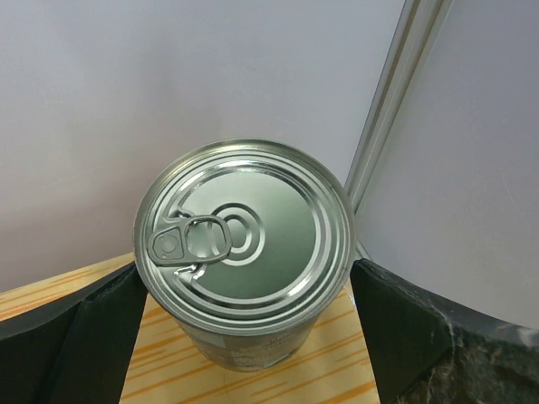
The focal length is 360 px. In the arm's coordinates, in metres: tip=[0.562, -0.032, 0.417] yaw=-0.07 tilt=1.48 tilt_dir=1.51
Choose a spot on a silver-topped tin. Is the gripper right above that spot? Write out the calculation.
Silver-topped tin: at (245, 240)
Spot straight below the gripper: (250, 265)
Gap right in the picture ≈ -0.001 m
Gap up in the picture ≈ -0.004 m
Picture right, in the arm's axes = (cos(yaw), sin(yaw)) = (cos(-0.07), sin(-0.07)) = (0.998, -0.070)
Picture up, in the arm's axes = (-sin(yaw), cos(yaw)) = (0.070, 0.998)
Move = gap right × picture right + gap up × picture up = -0.001 × (0.998, -0.070) + (-0.004) × (0.070, 0.998) = (-0.001, -0.004) m
Goal = tip + move = (0.562, -0.032) + (-0.001, -0.004) = (0.561, -0.036) m
Distance to move = √((-0.001)² + (-0.004)²) = 0.004 m
Lined up (within 0.02 m)? 0.004 < 0.02, so yes
